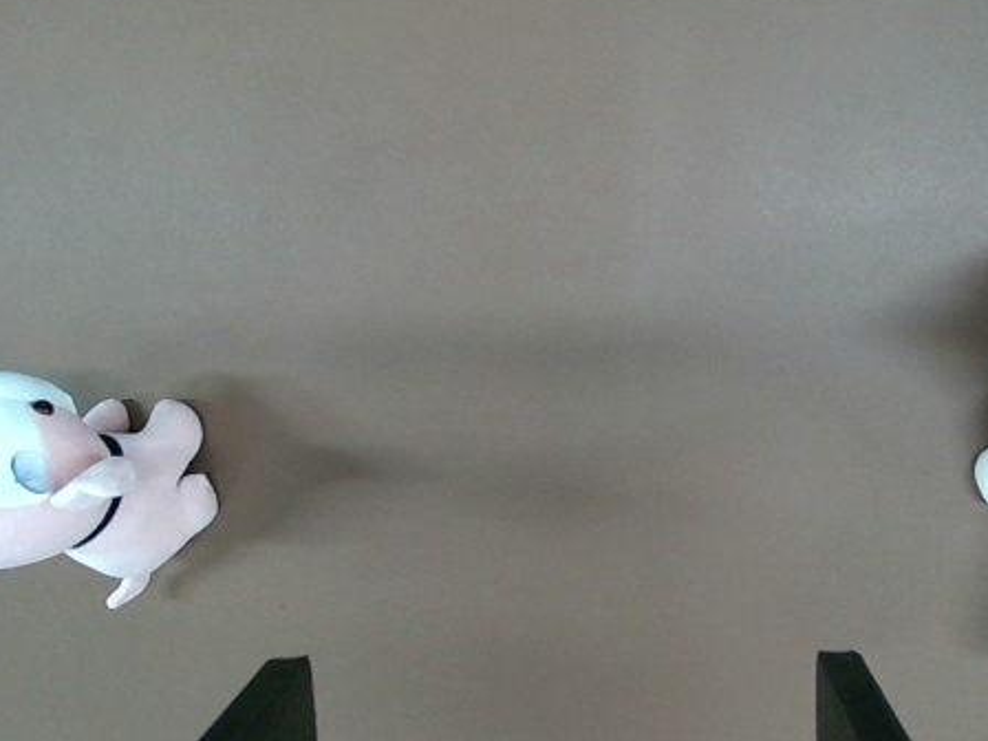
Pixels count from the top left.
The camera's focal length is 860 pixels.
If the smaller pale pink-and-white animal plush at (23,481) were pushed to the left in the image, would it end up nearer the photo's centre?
no

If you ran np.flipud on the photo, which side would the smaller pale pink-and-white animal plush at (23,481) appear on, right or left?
left

